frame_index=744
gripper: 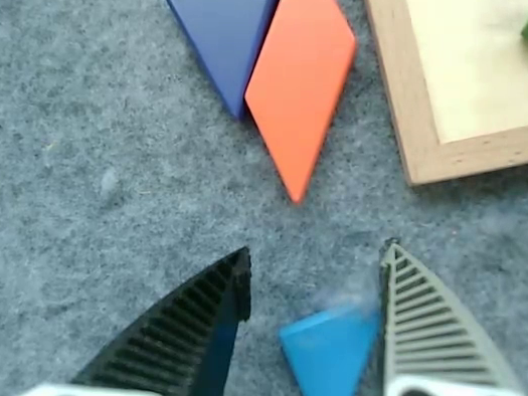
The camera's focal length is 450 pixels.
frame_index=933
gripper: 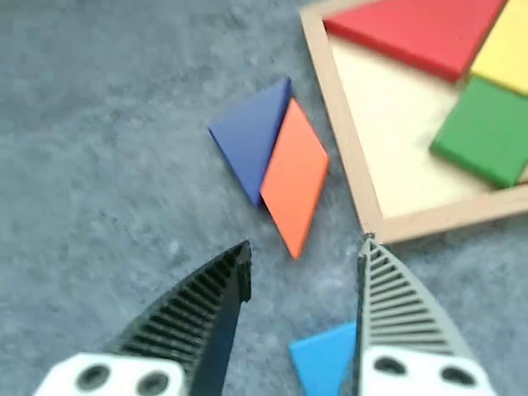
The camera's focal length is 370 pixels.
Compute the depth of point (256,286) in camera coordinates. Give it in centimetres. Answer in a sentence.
The distance between the camera and point (256,286) comes out to 16.8 cm.
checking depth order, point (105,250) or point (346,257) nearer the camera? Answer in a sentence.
Out of point (105,250) and point (346,257), closest to the camera is point (346,257).
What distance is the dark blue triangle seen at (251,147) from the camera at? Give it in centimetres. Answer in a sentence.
The distance from the camera to the dark blue triangle seen at (251,147) is 17.2 cm.
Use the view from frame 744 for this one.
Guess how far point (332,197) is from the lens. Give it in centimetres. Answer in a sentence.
Relative to the camera, point (332,197) sits at a depth of 13.0 cm.
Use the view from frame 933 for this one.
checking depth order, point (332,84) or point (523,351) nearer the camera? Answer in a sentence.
Measured from the camera, the closer of point (332,84) and point (523,351) is point (523,351).
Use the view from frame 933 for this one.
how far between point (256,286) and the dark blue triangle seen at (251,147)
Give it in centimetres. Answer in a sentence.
The estimated distance from the dark blue triangle seen at (251,147) to point (256,286) is 6.3 cm.
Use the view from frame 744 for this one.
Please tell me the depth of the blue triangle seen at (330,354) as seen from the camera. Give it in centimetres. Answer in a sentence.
Looking through the camera, the blue triangle seen at (330,354) is about 12.1 cm away.
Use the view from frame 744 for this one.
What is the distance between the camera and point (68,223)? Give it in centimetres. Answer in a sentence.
The image puts point (68,223) at a depth of 14.3 cm.
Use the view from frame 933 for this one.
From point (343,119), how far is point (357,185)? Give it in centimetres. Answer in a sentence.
Taking depth into account, point (343,119) and point (357,185) are 3.2 cm apart.
